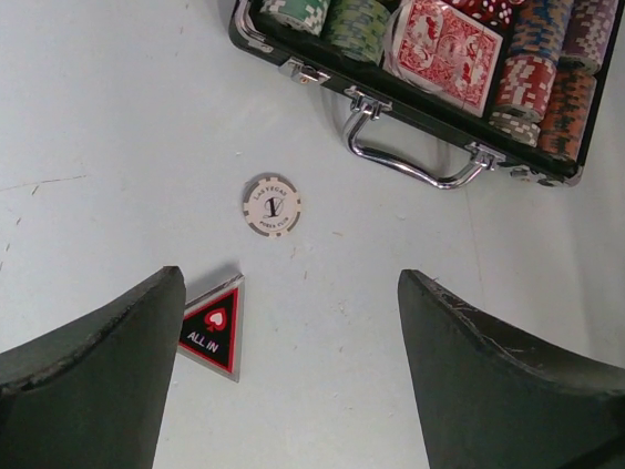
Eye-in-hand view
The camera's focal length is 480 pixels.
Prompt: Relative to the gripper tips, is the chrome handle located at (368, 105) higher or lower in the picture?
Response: higher

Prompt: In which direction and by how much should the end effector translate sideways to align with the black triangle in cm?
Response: left 5.3cm

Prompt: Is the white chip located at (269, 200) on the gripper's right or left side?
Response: left

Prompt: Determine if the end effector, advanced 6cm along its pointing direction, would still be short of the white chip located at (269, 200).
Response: yes

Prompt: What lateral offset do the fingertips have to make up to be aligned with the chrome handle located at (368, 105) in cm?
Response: right 5.1cm

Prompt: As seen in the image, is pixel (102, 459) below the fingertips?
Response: yes

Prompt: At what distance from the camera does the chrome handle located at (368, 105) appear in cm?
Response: 31.0cm

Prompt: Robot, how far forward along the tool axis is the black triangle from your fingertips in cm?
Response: 5.5cm

